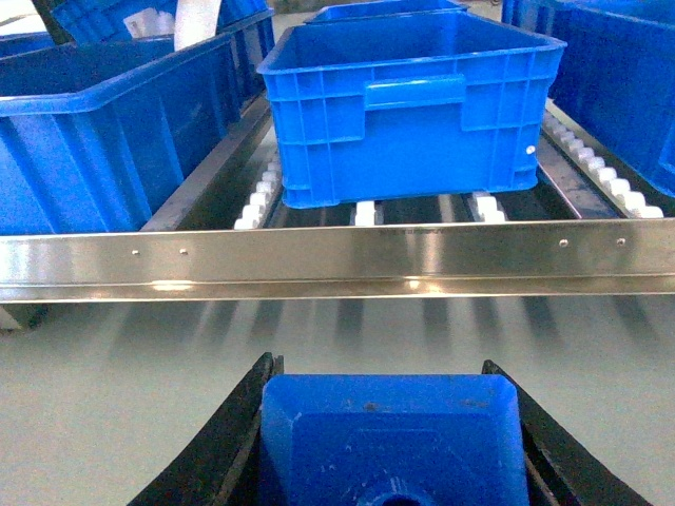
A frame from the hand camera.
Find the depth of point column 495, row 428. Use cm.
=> Around 6.6 cm.
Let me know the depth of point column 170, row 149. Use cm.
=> Around 56.1 cm.
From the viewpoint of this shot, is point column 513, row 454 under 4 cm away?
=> No.
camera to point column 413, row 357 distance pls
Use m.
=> Around 0.771 m.
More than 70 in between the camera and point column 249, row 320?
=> No.
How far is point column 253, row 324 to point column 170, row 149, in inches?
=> Around 16.0 in.
